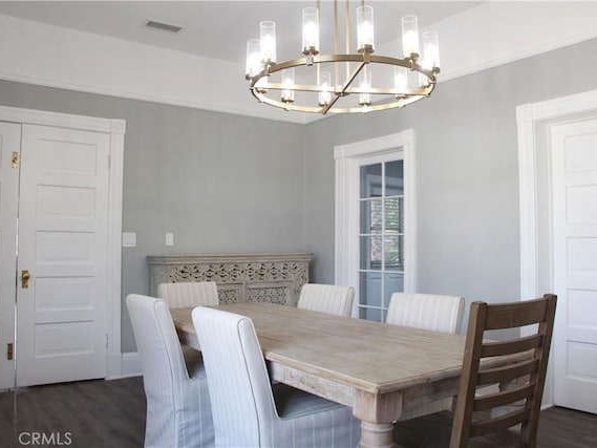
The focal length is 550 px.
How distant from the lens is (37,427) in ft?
10.6

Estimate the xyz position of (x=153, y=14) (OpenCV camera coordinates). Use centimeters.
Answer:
(-110, -159, 412)

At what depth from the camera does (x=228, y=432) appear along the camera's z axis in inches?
85.2

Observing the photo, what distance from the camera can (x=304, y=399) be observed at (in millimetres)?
2315

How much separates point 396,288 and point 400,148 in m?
1.20

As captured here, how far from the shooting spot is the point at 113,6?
3.98 m

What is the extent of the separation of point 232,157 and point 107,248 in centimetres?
146

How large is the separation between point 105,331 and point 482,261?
9.85 ft

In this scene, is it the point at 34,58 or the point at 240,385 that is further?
the point at 34,58

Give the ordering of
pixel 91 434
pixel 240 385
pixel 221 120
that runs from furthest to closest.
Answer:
pixel 221 120
pixel 91 434
pixel 240 385

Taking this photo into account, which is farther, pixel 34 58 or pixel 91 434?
pixel 34 58

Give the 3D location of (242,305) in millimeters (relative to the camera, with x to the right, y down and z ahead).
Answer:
(-378, 556, 3701)

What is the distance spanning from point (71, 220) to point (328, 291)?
221 centimetres

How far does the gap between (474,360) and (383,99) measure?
11.1ft

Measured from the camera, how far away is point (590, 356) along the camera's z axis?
351 cm

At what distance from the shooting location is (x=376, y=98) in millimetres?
4767

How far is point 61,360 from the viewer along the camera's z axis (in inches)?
168

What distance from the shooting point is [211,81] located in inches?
200

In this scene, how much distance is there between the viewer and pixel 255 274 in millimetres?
4982

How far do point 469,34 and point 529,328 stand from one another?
2.16 m

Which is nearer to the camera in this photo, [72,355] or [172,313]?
[172,313]

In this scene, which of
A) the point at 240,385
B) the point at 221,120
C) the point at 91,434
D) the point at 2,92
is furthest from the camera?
the point at 221,120

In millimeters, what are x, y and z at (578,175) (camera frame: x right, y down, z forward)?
(1815, -313, 3573)
